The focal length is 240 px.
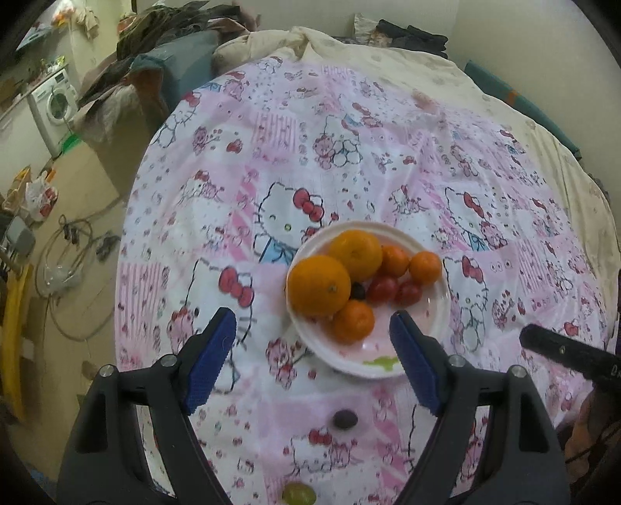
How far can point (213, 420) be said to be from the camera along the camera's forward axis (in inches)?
6.65

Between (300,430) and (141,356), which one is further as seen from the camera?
(141,356)

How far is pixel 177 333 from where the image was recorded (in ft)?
0.679

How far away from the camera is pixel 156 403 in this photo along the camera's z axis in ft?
0.160

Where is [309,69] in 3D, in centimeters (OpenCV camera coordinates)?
(-0.6, -49.3, 52.3)

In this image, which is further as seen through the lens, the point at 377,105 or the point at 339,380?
the point at 377,105

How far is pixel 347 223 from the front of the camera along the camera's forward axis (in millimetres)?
306

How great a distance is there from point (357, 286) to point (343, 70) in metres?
0.642

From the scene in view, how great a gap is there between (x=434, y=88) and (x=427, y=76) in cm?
14.6

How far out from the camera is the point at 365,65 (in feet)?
2.102

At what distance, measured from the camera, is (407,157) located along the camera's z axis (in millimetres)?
415

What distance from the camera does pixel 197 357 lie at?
7.3 cm

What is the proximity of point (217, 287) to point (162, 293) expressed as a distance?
7.4 centimetres

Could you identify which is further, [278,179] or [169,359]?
[278,179]

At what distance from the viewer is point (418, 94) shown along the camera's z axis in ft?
1.942

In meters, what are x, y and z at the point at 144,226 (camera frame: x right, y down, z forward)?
(-0.234, -0.032, 0.274)

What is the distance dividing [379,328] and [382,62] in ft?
3.777

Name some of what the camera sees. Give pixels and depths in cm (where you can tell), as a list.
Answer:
- washing machine (54, 105)
- loose dark grape (344, 418): 19.0 cm
- patterned cloth (349, 155): 38.2 cm
- green grape (298, 494)
